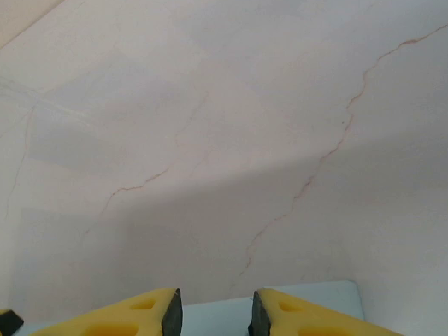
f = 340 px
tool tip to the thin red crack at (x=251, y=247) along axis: 11.1 centimetres
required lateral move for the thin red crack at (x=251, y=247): right
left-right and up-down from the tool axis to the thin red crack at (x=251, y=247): 2.3 centimetres right, 6.4 centimetres down
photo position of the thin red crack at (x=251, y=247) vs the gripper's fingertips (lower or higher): higher
